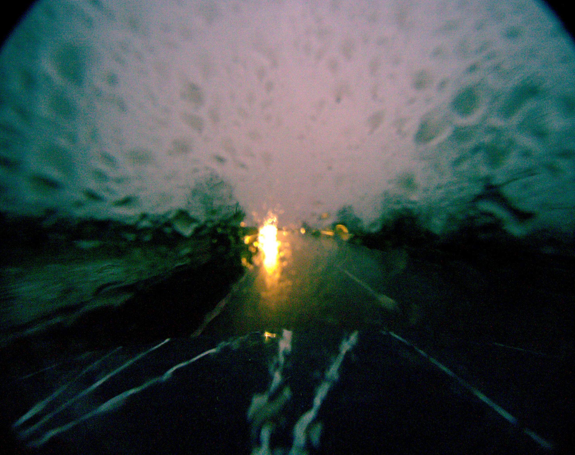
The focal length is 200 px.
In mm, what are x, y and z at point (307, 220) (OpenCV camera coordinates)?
(6080, -3117, 65041)

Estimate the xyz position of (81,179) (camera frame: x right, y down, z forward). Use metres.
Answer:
(-5.62, -1.36, 5.49)

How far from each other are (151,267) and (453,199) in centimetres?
3324

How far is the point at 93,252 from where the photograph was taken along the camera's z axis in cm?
3743

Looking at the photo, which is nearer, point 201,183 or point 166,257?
point 201,183

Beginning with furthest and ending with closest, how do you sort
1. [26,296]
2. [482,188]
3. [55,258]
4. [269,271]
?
[55,258], [482,188], [26,296], [269,271]

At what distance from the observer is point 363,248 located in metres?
13.2

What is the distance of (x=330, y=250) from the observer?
1304 cm

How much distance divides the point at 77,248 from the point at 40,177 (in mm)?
62063

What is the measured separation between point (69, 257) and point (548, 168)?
58.4m

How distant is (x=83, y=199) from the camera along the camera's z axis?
18.4 feet

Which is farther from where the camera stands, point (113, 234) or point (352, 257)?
point (113, 234)

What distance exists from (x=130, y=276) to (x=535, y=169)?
3776cm

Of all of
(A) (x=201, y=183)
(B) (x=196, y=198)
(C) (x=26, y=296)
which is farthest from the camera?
(A) (x=201, y=183)

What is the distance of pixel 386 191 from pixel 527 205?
44.6ft

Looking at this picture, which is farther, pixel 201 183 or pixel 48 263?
pixel 48 263

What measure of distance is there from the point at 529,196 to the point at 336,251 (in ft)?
64.6

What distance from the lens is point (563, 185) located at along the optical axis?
61.7 feet

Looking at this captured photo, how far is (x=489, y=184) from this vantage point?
71.7 ft

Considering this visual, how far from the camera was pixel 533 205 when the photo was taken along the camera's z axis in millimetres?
20223

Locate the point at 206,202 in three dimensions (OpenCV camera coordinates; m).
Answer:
(-8.33, -2.78, 20.57)

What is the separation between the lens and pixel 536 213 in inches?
794

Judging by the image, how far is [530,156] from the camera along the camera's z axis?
20852 millimetres
